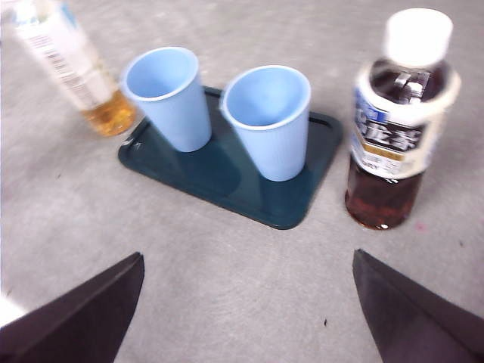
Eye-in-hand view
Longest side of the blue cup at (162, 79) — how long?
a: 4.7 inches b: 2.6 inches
a: 4.7 inches
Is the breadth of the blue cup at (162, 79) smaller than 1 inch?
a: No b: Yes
a: No
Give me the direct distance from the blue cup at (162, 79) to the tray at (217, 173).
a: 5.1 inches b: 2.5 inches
a: 5.1 inches
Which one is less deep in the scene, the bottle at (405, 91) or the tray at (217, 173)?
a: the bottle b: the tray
a: the bottle
